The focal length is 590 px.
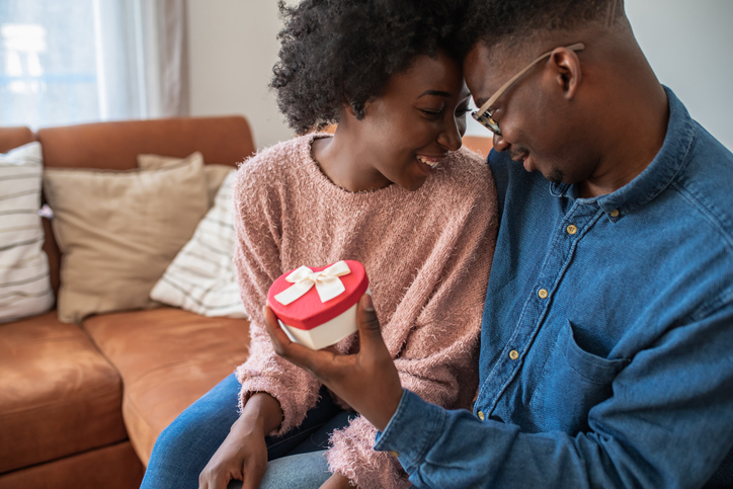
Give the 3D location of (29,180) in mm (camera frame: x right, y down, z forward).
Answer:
(-1164, -221, 2027)

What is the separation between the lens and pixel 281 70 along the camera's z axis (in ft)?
3.85

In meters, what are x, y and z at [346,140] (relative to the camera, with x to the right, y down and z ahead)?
(-0.04, -0.20, 1.15)

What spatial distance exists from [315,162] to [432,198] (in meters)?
0.26

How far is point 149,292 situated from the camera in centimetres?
216

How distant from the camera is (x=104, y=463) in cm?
172

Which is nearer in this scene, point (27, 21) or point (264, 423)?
point (264, 423)

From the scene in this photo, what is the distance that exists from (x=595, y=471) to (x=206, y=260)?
1639mm

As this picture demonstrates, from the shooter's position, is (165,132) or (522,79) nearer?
(522,79)

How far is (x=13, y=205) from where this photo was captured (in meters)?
1.96

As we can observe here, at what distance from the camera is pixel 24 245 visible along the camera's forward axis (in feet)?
6.51

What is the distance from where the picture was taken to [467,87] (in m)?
1.01

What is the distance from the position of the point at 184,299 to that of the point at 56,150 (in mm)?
761

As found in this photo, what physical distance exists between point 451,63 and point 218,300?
4.55 ft

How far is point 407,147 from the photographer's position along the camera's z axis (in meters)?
1.01

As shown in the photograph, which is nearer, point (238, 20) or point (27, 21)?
point (27, 21)

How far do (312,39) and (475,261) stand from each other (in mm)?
511

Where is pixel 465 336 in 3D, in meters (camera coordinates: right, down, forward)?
(0.19, 0.18, 1.12)

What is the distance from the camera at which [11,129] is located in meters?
2.15

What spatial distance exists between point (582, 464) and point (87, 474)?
147 centimetres

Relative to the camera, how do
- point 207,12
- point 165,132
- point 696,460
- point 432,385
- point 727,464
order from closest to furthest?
point 696,460 < point 727,464 < point 432,385 < point 165,132 < point 207,12

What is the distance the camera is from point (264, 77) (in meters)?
3.33

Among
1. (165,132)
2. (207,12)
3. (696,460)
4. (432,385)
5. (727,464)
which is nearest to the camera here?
(696,460)
